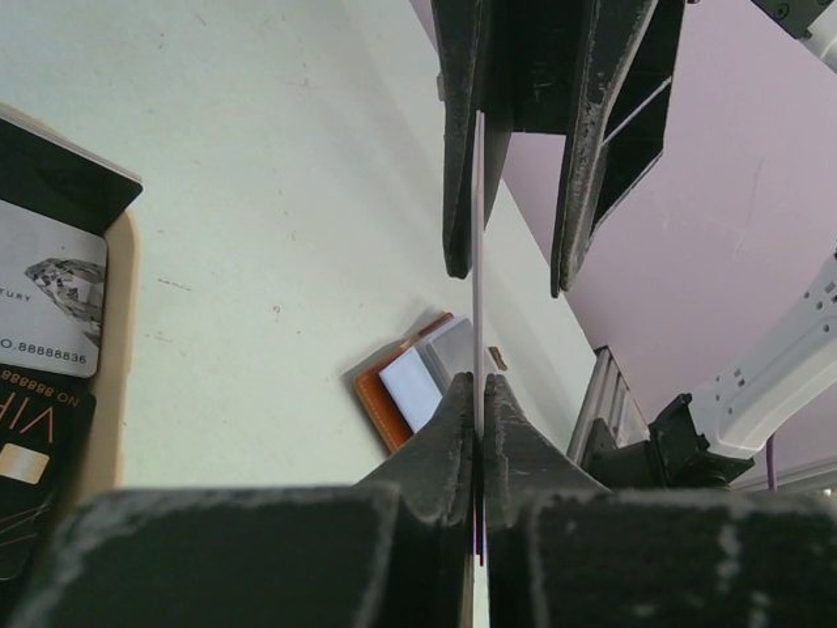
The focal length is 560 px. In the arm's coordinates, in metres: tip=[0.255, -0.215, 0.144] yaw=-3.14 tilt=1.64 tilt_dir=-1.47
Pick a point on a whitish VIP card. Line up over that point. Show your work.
Whitish VIP card: pixel (16, 264)
Spot straight below the gripper: (164, 527)
Error right in the image: about -0.090 m
Error up in the image: about 0.038 m
Image right, in the arm's axes = (cos(yaw), sin(yaw)) = (cos(-3.14), sin(-3.14)) = (-1.000, -0.002)
Image up, in the arm's axes = (-sin(yaw), cos(yaw)) = (0.002, -1.000)
Move = error right * image right + error up * image up = -0.090 * (-1.000, -0.002) + 0.038 * (0.002, -1.000) = (0.090, -0.038) m
Target = tip + move = (0.255, -0.215) + (0.090, -0.038) = (0.345, -0.253) m
Length of the move = sqrt(0.090^2 + (-0.038)^2) = 0.098 m
Lined up to begin with (within 0.02 m)? 0.098 >= 0.02, so no
